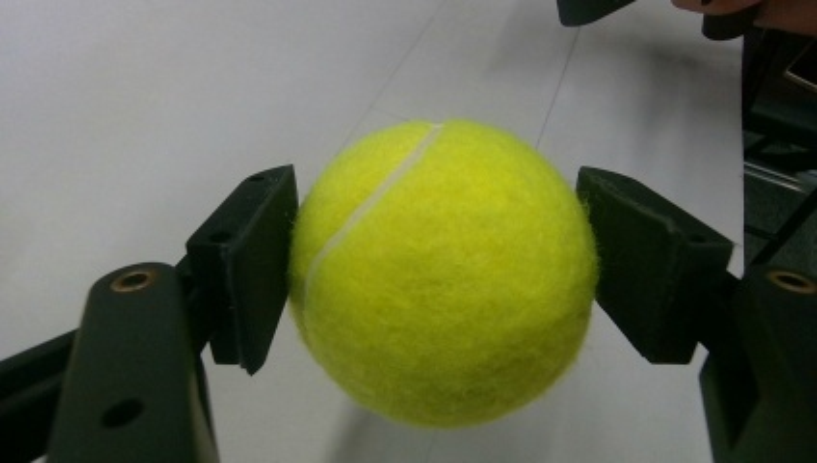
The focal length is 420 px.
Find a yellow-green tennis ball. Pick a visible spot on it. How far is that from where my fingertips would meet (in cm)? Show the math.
Where the fingertips would meet: pixel (426, 213), depth ~ 10.8 cm
Yellow-green tennis ball: pixel (444, 265), depth ~ 7.9 cm
Ahead = object depth - fingertip depth = 7.9 - 10.8 = -2.9 cm
Right of the fingertips ~ 0.2 cm
Down from the fingertips ~ 1.1 cm
Total distance = sqrt(ahead**2 + right**2 + down**2) = sqrt((-2.9)**2 + 0.2**2 + 1.1**2) = 3.1 cm
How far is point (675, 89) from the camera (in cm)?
26.4
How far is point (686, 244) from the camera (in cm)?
7.5
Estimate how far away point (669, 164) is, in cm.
22.9
